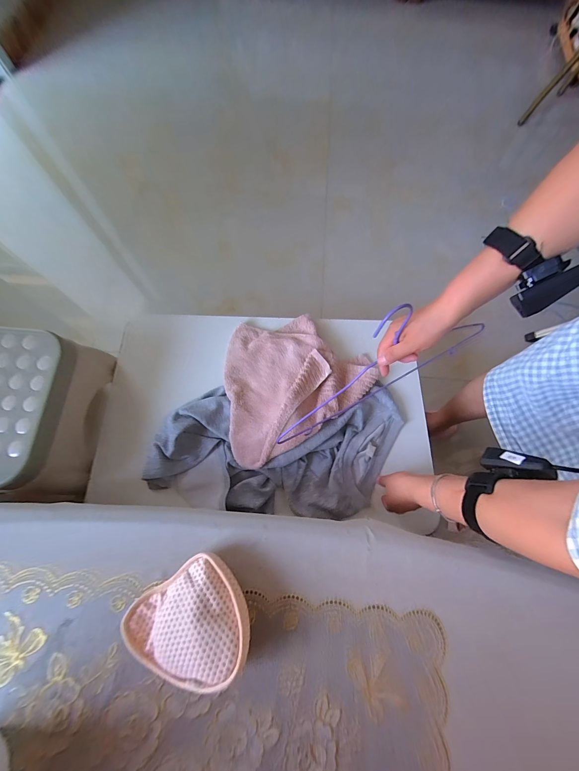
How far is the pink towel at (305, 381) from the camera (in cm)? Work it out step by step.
Edges: (223, 378), (379, 378)
True size ≈ 32.9 cm
Size in the image = 379 - 223 = 156 px
Focal length ≈ 290 px
Distance = focal length · true size / size in the image = 290 · 32.9 / 156 = 61.2 cm
